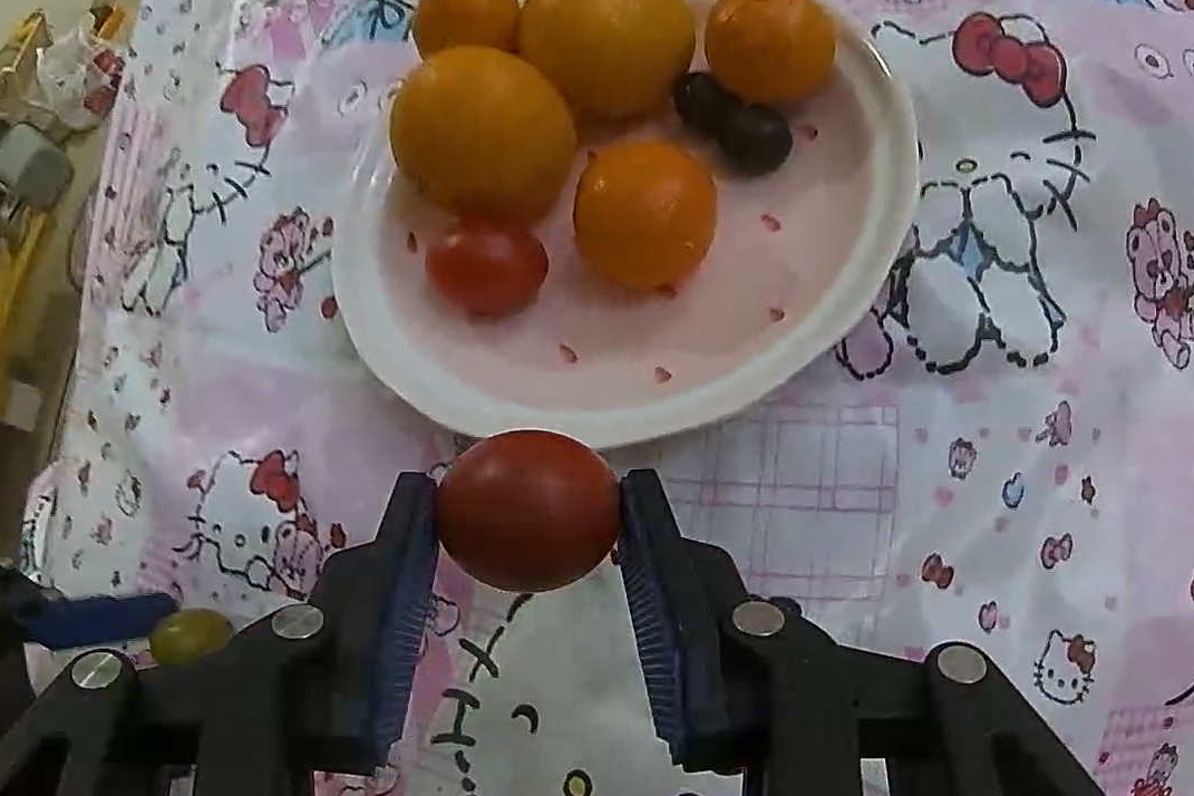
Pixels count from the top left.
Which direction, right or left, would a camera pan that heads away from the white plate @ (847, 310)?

left

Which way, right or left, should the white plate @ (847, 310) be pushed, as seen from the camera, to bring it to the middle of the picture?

left

